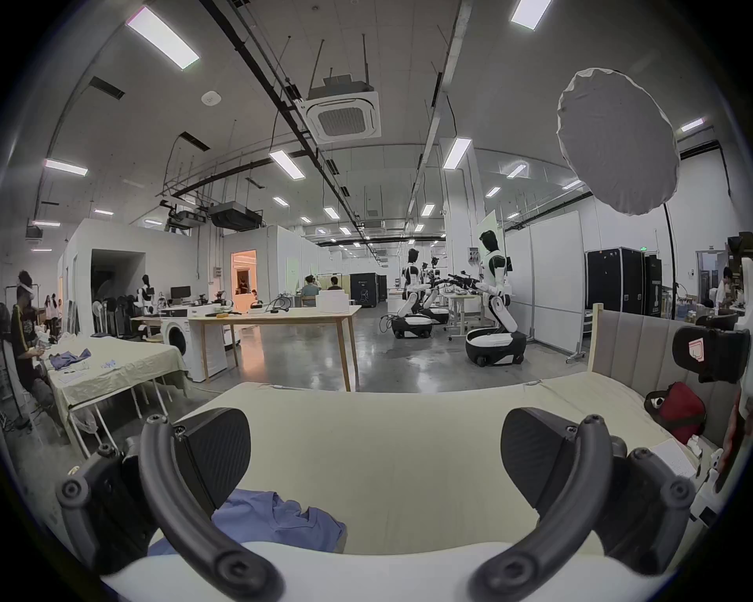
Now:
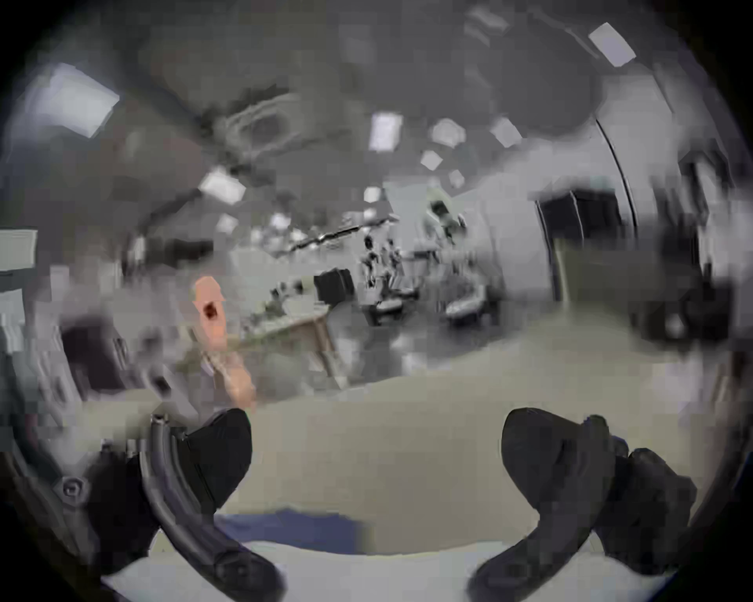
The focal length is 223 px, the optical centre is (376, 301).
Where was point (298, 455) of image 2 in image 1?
[302, 451]
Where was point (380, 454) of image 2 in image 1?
[382, 462]
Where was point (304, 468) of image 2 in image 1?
[306, 464]
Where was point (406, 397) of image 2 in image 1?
[416, 410]
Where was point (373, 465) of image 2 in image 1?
[374, 471]
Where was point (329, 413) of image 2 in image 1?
[338, 415]
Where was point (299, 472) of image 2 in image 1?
[300, 467]
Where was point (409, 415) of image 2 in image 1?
[417, 428]
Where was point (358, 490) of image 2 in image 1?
[355, 493]
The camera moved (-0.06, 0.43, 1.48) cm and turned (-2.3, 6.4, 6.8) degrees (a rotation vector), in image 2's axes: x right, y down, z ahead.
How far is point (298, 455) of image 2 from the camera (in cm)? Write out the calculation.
In image 1: (302, 451)
Lens distortion: too large to triangulate
Estimated depth ≈ 55.8 cm
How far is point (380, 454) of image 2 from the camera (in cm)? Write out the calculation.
In image 1: (382, 462)
Lens distortion: too large to triangulate
Estimated depth ≈ 55.4 cm
